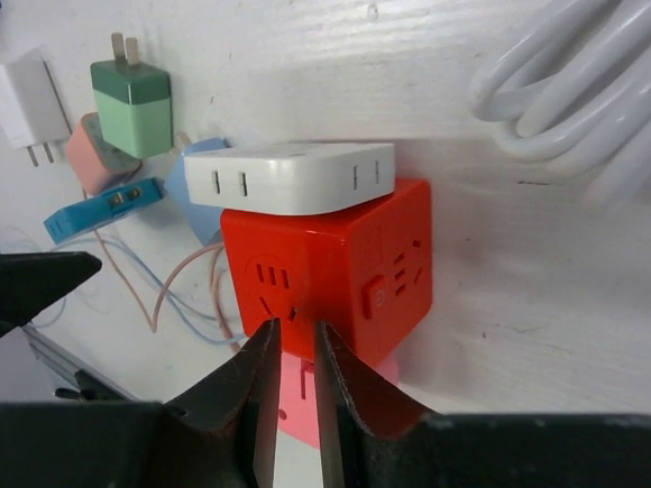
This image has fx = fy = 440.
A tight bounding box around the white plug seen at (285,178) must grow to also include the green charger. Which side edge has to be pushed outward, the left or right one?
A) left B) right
A

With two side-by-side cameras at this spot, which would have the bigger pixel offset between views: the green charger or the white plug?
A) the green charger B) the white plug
B

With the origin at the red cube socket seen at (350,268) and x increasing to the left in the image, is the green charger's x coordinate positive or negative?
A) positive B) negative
A

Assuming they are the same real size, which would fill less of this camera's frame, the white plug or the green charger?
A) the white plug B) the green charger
B

